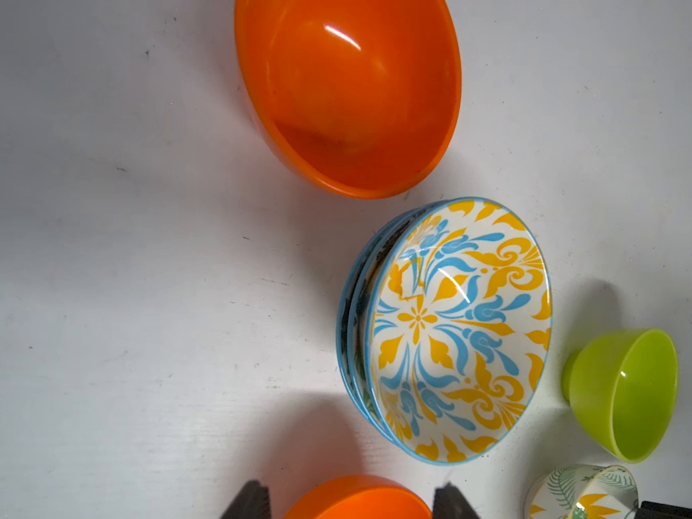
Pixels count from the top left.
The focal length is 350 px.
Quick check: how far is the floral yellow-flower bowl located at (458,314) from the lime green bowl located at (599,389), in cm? It comes to 16.1 centimeters.
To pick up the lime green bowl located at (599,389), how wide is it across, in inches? Around 4.1 inches across.
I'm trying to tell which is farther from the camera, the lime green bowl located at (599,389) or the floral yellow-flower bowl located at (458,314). The lime green bowl sits farther back.
